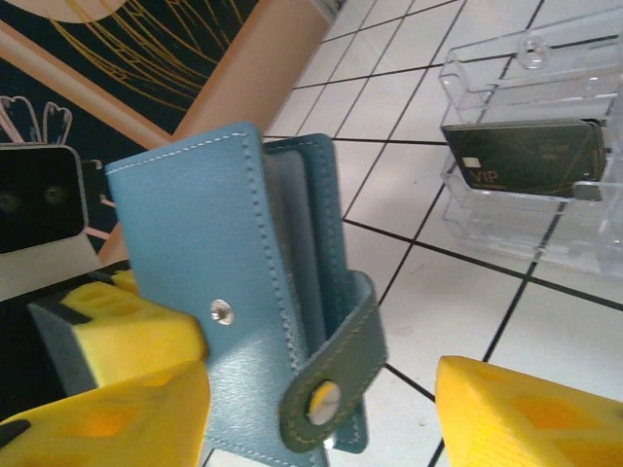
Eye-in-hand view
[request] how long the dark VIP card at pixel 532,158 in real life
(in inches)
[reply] Roughly 3.4 in at its longest.
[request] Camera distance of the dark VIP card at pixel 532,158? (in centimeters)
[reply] It's 22.4 cm away.
